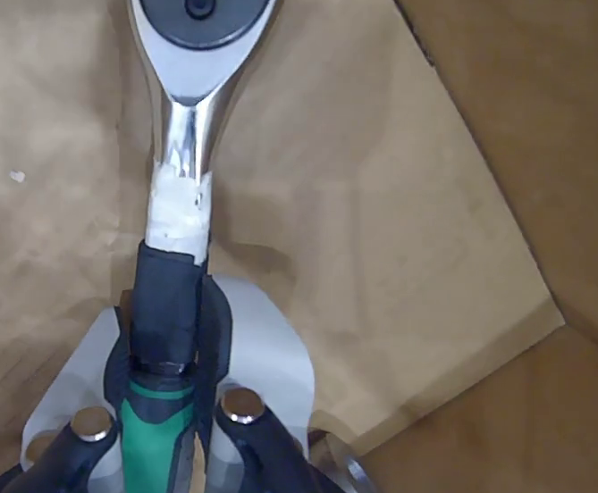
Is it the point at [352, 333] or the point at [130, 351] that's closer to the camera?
The point at [130, 351] is the nearer one.
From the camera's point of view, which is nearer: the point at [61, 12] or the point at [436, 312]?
Should be the point at [61, 12].
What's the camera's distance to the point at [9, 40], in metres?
Roughly 0.099m from the viewpoint.
